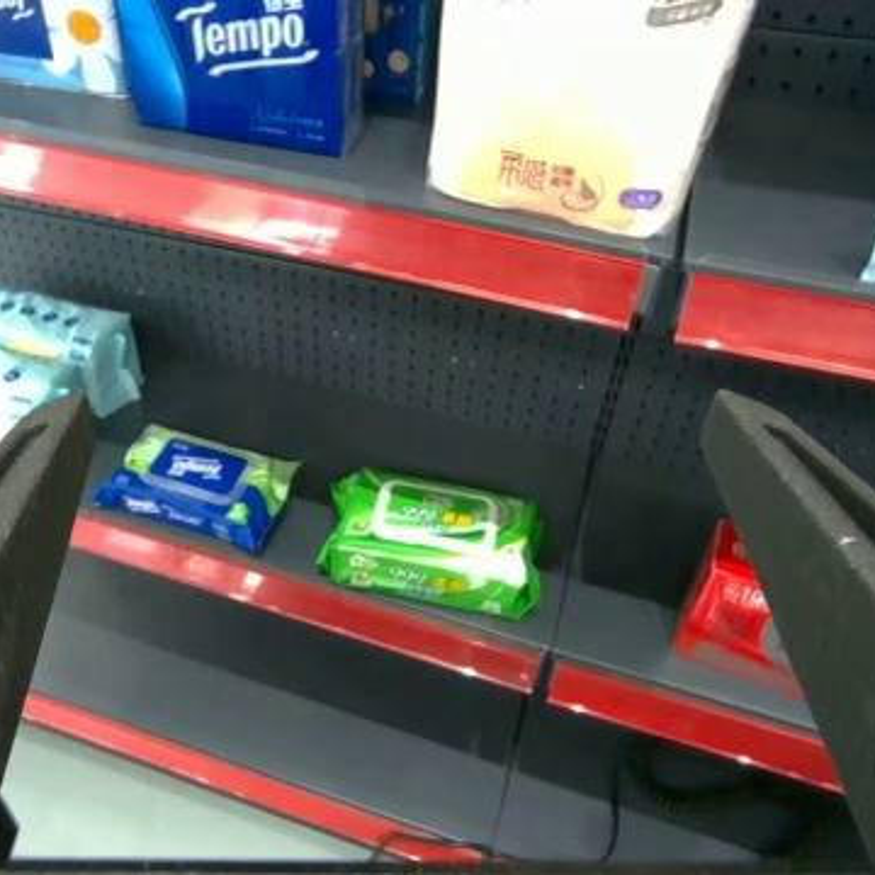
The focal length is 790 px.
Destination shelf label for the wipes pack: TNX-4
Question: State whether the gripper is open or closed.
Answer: Open

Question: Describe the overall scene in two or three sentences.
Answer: The photo shows dark store-style shelves with red front edges and perforated back panels, seen at a tilt. Packs of wipes, tissue products and a red package sit spread out on the upper and middle shelves, while the bottom shelf looks mostly empty. Two dark gripper fingers reach in from the left and right sides.

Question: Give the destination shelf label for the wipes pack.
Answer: TNX-4

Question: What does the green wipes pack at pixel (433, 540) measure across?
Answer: 11 centimetres

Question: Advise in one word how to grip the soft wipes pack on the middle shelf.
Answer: Gently

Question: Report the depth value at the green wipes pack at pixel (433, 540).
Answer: 69 centimetres

